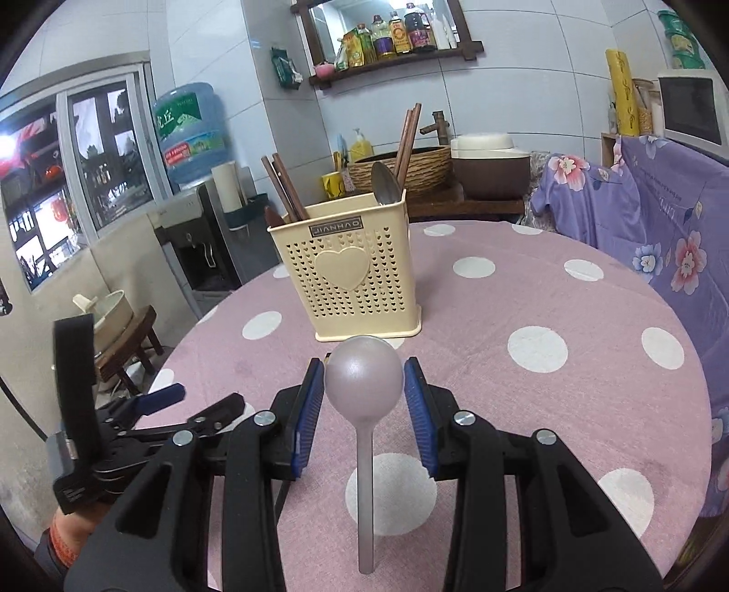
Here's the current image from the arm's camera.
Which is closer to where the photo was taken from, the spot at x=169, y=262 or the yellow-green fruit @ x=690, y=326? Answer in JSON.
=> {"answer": null}
Looking at this photo, what's the depth of the metal spoon @ x=386, y=182? Use inches. Answer in JSON.
=> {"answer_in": 10.7}
In this picture, how far from the camera is the spot at x=258, y=400? Use inches. Answer in JSON.
=> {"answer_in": 11.1}
